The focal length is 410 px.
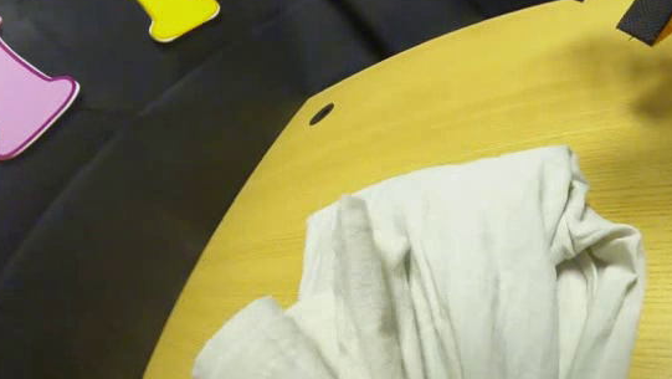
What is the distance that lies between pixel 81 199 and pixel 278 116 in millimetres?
381

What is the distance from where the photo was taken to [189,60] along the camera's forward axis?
0.57 metres

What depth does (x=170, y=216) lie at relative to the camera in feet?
1.68

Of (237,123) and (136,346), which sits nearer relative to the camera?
(136,346)

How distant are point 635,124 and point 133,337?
0.58 m

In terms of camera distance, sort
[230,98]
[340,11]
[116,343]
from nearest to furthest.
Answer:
[116,343] → [230,98] → [340,11]

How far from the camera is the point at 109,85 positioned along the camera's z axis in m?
0.46

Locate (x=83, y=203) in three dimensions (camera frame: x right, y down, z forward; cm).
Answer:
(-30.7, -0.6, 41.7)

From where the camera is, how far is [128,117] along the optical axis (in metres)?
0.48

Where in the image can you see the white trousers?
(463, 302)

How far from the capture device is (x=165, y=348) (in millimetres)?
434

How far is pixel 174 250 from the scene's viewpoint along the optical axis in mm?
507

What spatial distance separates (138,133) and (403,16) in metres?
0.60

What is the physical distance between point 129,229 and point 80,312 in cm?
13.2

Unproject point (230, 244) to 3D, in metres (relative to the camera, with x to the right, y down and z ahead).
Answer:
(-0.140, 0.075, 0.509)

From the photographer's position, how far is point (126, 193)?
0.47 metres

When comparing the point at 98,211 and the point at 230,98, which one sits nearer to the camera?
the point at 98,211

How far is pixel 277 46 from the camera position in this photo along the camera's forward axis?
2.375ft
